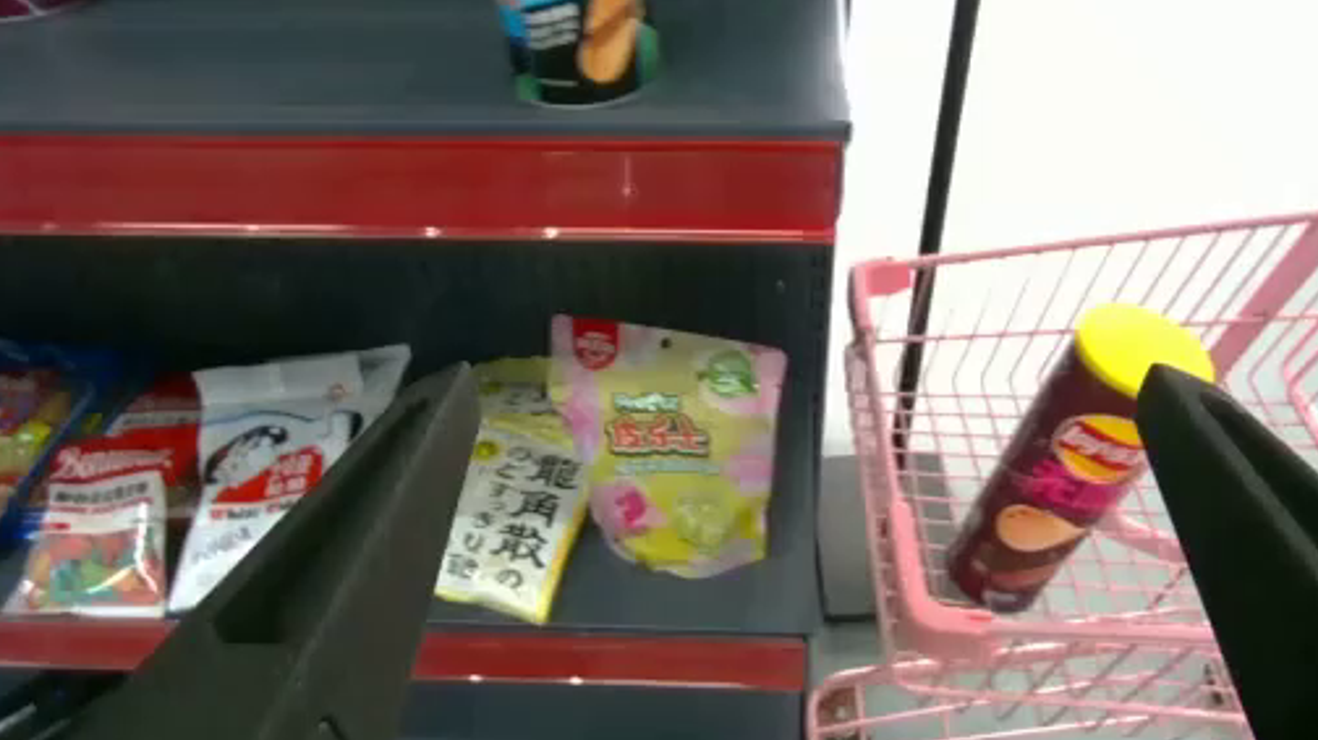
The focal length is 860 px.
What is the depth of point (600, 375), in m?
0.613
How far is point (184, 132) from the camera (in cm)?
35.5
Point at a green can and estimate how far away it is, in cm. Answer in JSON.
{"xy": [579, 19], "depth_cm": 32.6}
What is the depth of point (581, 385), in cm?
61.8
